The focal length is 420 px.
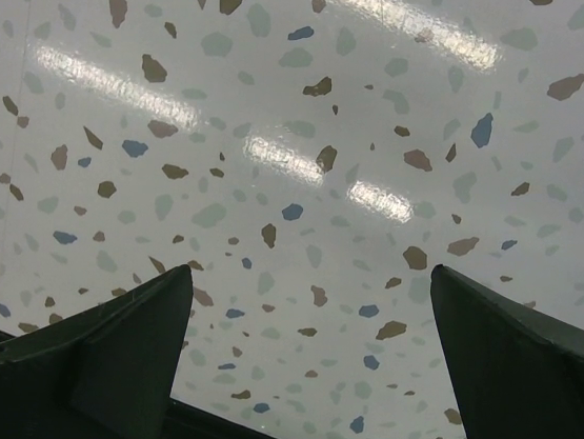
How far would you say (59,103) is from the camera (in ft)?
0.969

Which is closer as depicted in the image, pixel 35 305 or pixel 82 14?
pixel 82 14

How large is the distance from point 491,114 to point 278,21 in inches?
5.70

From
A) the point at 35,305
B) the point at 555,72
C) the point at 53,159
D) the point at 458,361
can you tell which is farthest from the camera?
the point at 35,305

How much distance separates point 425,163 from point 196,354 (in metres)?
0.249

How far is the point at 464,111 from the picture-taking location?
0.839 feet

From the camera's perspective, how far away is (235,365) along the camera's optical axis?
0.362m

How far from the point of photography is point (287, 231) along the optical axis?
12.05 inches

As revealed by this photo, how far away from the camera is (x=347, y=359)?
0.342 m

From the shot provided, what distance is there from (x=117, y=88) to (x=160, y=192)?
2.96 inches

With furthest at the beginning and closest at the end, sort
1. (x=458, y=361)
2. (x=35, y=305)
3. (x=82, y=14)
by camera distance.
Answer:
1. (x=35, y=305)
2. (x=82, y=14)
3. (x=458, y=361)

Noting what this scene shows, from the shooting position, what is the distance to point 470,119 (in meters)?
0.257

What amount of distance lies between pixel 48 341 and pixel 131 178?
243 mm

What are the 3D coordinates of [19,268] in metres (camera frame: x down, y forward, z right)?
(0.042, 0.356, -0.228)

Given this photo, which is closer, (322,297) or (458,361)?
(458,361)

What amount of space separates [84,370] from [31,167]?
290 millimetres

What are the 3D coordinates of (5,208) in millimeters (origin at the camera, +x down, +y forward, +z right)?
(-8, 335, -225)

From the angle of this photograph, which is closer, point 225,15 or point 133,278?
point 225,15

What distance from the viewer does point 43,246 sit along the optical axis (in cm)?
34.4

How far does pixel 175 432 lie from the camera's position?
15.29 inches

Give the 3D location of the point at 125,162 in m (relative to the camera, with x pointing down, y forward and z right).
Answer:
(-0.041, 0.305, -0.120)

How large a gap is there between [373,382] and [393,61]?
256mm

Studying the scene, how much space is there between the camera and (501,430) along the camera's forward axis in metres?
0.092
